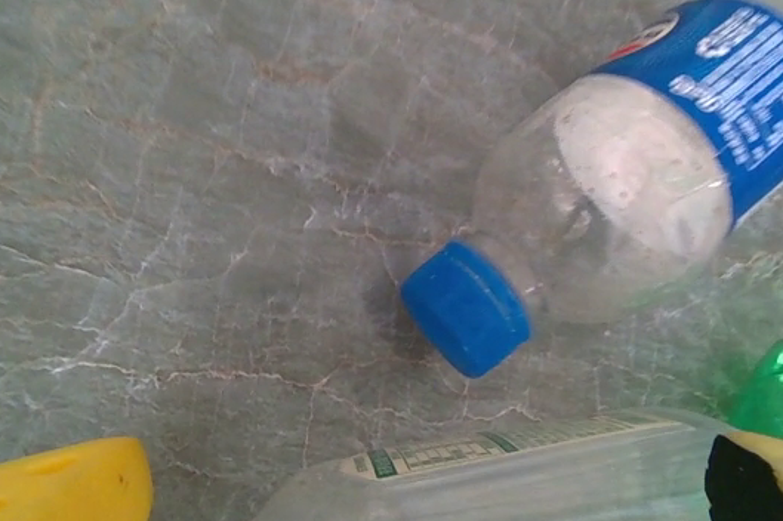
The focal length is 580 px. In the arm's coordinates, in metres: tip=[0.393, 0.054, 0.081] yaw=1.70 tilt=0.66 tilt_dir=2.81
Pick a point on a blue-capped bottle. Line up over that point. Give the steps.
Blue-capped bottle: at (644, 176)
Going straight down, the gripper lands at: (344, 411)
Offset right in the picture ≈ 0.057 m
Offset up in the picture ≈ 0.054 m
Picture right, in the arm's axes = (cos(yaw), sin(yaw)) = (cos(1.70), sin(1.70)) = (-0.129, 0.992)
Picture up, in the arm's axes = (-sin(yaw), cos(yaw)) = (-0.992, -0.129)
Move = offset right × picture right + offset up × picture up = 0.057 × (-0.129, 0.992) + 0.054 × (-0.992, -0.129) = (-0.061, 0.050) m
Goal = tip + move = (0.393, 0.054) + (-0.061, 0.050) = (0.332, 0.104) m
Length of the move = √((-0.061)² + 0.050²) = 0.079 m
Lined up before the move (within 0.02 m)? 0.079 ≥ 0.02, so no
